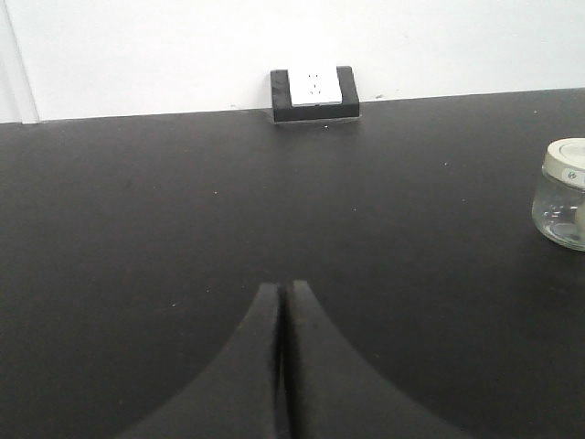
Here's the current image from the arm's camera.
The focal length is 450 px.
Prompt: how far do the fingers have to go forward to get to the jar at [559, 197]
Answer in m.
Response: 0.252

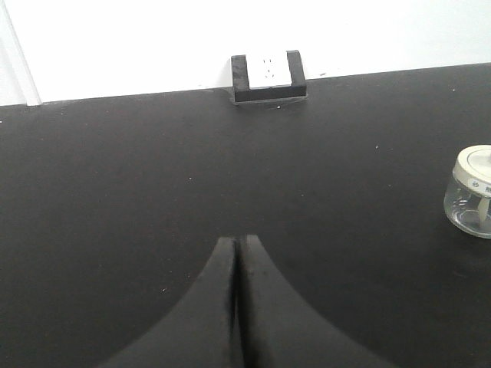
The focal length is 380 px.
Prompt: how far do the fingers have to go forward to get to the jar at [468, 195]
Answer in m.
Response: 0.257

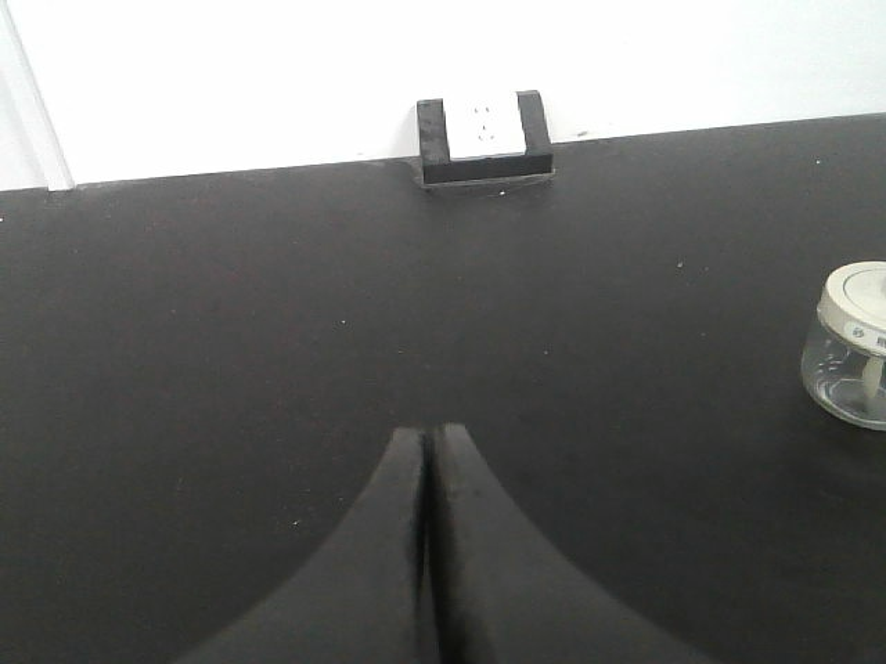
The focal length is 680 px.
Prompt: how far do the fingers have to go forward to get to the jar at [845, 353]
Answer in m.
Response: 0.256

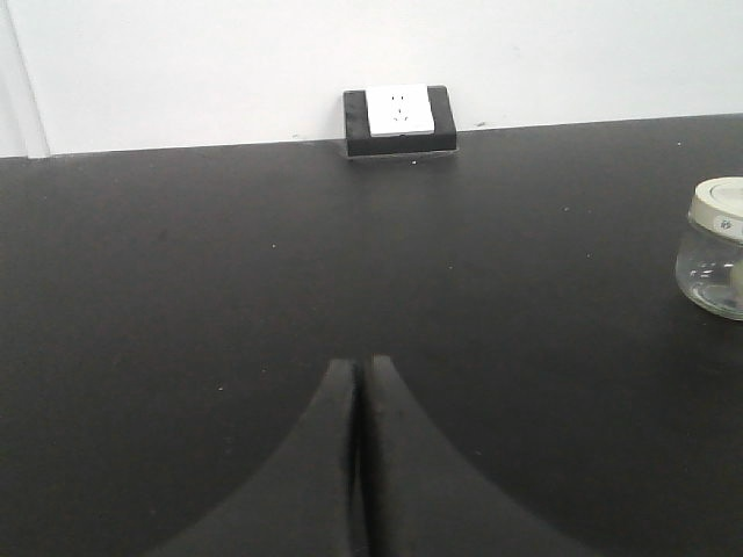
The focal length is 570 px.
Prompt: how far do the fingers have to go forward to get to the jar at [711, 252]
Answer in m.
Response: 0.253

